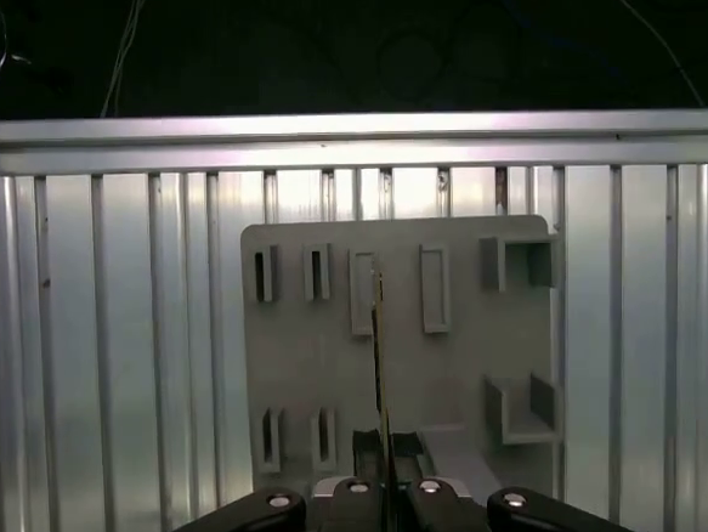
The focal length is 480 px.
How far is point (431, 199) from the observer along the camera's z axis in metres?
0.330

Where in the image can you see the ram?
[377,358]

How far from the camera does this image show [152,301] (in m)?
0.334

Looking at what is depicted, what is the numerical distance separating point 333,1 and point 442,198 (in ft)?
3.283

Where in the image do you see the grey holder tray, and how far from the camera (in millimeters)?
(454, 371), 325 millimeters

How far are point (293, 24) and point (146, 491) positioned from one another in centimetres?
109.1

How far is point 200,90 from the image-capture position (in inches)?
45.24

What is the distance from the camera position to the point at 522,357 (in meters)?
0.325

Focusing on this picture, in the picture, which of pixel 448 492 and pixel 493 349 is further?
pixel 493 349

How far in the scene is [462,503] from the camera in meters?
0.103

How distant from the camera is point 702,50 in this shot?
1.151 meters

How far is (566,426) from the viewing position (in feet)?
1.097

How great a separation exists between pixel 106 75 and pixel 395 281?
113.8 cm

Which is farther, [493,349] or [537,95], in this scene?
[537,95]

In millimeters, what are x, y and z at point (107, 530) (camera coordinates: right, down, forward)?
(-175, 188, 338)

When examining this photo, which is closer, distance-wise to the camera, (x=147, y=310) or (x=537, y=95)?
(x=147, y=310)

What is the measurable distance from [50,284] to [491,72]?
1.087 meters

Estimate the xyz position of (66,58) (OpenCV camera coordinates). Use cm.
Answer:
(-69.6, -50.0, 115.1)

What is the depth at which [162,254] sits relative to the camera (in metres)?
0.334
